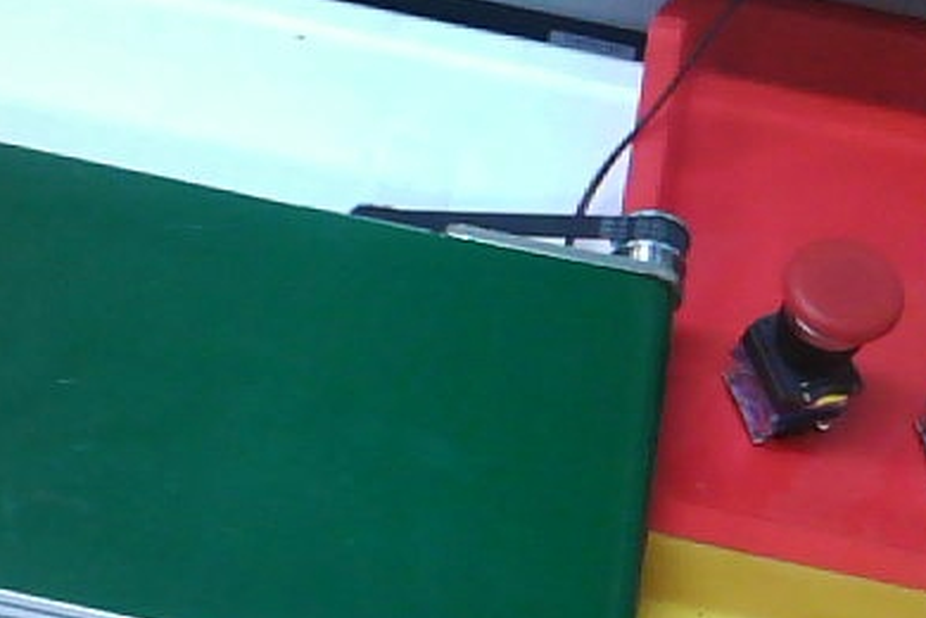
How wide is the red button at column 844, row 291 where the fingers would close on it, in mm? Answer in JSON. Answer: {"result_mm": 37}
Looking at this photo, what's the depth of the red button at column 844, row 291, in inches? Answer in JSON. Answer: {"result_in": 14.8}
